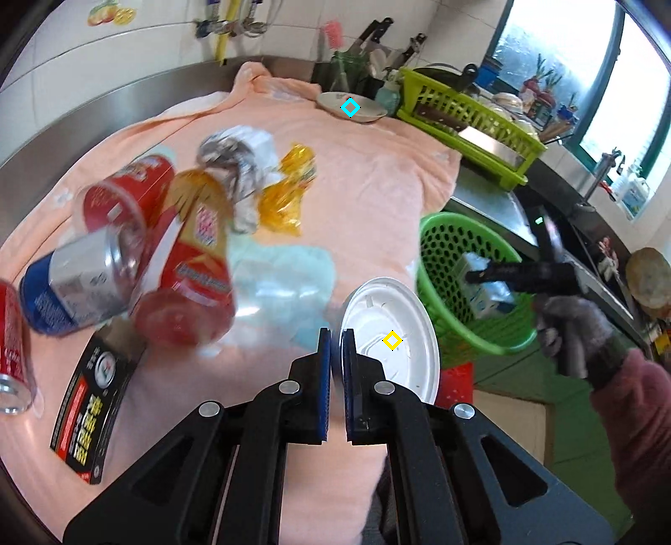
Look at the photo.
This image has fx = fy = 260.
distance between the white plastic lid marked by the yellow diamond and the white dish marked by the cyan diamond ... 63.4cm
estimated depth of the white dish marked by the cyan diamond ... 58.0cm
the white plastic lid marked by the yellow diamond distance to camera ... 15.8cm
